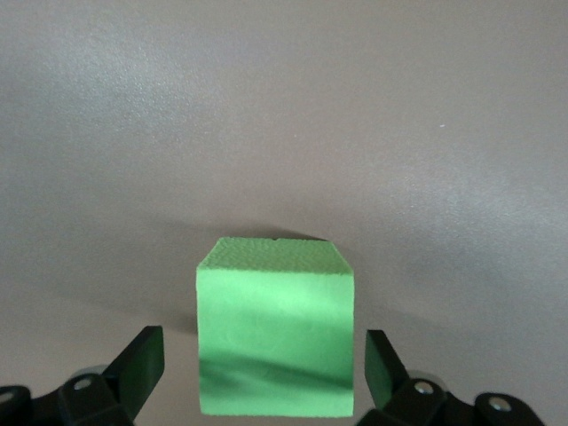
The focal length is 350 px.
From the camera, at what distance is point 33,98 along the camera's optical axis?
0.566ft

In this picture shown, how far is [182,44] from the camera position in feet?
0.56

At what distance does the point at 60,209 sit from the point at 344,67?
166 millimetres

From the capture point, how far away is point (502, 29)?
171 millimetres

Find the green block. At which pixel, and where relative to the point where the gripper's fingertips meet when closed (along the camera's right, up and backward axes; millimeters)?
[274, 342], offset (6, 14, 33)

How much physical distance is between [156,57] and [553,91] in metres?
0.20

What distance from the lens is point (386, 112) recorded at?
17.6 cm

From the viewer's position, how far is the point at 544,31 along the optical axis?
0.17m

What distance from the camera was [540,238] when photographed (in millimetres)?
187

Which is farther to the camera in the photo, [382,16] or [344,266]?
[382,16]

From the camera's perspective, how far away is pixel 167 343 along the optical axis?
0.19m

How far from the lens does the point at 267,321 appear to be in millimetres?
130

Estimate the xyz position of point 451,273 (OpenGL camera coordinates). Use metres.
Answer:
(0.091, -0.032, -0.190)

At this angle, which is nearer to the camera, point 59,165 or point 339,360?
point 339,360

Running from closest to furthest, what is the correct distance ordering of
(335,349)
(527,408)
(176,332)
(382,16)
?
(527,408), (335,349), (382,16), (176,332)

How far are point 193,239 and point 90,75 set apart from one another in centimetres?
9.7

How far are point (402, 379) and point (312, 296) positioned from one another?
0.04 meters

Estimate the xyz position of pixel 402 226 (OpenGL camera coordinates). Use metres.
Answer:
(0.062, -0.005, -0.185)
